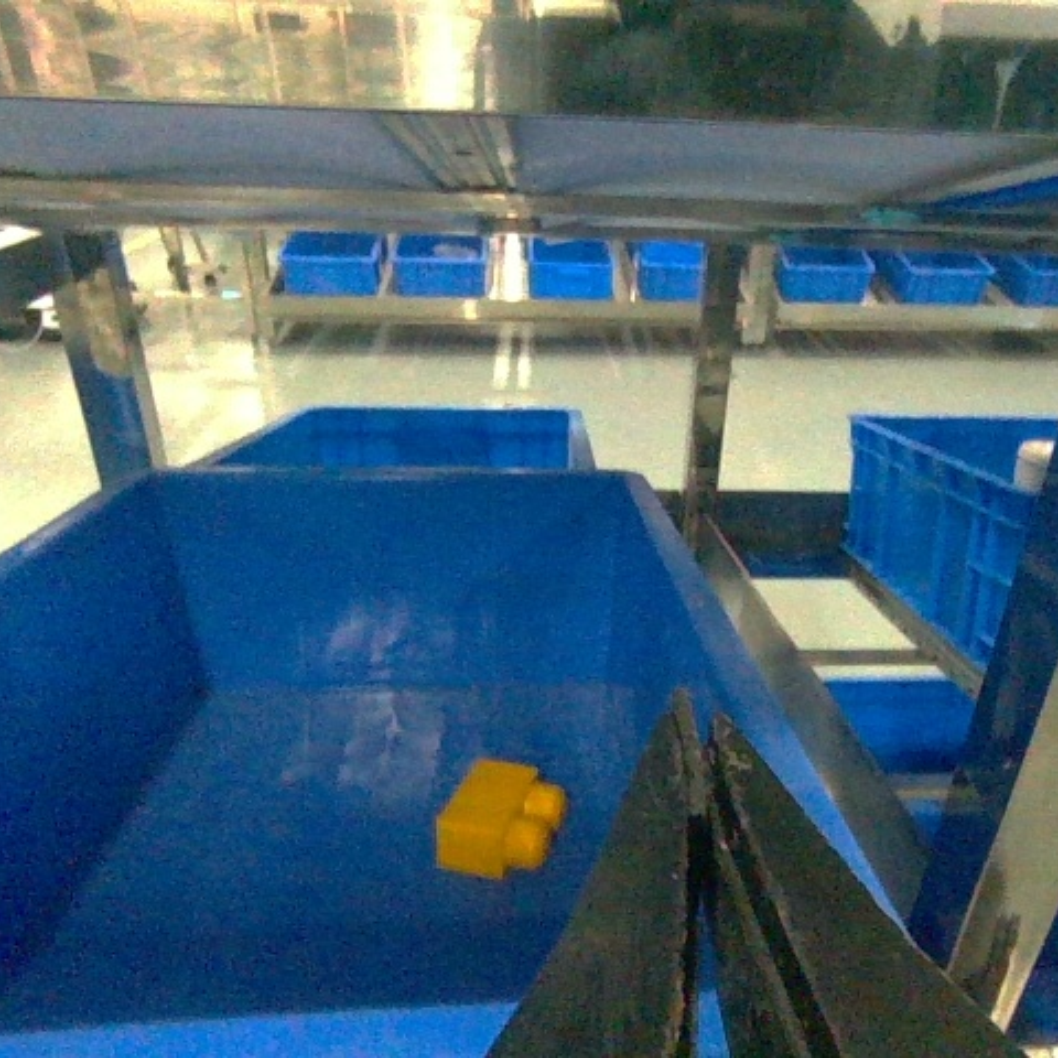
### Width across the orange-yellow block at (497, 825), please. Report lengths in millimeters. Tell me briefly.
For the orange-yellow block at (497, 825), the width is 60 millimeters.

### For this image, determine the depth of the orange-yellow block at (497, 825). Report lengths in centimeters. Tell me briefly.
The distance between the lens and the orange-yellow block at (497, 825) is 47.5 centimeters.

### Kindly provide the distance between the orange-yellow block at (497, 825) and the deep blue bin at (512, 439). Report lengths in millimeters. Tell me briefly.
Straight-line distance, the orange-yellow block at (497, 825) to the deep blue bin at (512, 439): 668 millimeters.

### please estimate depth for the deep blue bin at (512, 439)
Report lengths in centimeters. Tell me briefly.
From the lens, the deep blue bin at (512, 439) is about 107.8 centimeters away.

